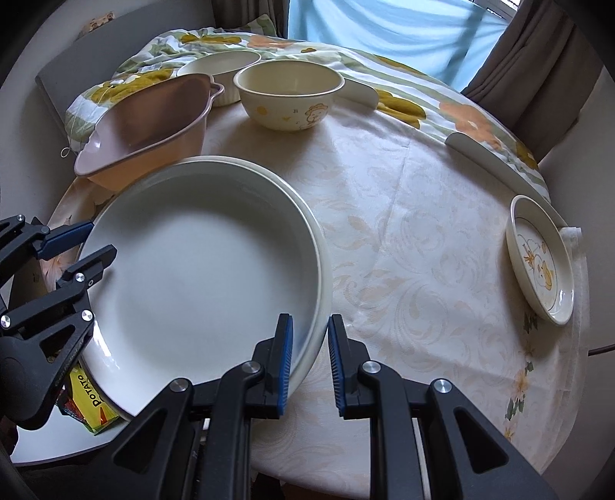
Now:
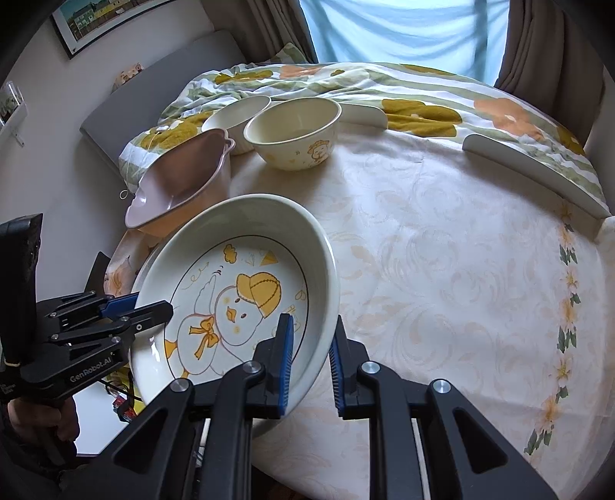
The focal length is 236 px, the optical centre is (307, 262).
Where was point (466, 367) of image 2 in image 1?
[458, 341]
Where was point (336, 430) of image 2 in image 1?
hidden
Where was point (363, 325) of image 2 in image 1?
[366, 298]
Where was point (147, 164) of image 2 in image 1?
[96, 117]
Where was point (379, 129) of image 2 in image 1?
[368, 108]
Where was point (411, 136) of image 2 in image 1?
[399, 122]
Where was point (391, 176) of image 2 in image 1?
[381, 154]
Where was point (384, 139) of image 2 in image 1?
[374, 118]
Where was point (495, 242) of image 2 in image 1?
[473, 231]
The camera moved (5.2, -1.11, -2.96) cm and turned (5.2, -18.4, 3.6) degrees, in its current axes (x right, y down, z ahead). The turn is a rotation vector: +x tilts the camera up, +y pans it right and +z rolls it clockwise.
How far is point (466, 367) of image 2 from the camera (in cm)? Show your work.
In image 1: (458, 341)
Lens distortion: too large to triangulate
Estimated depth ~ 13.4 cm
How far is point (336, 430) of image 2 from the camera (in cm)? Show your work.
In image 1: hidden, so can't triangulate
Estimated depth ~ 13.9 cm
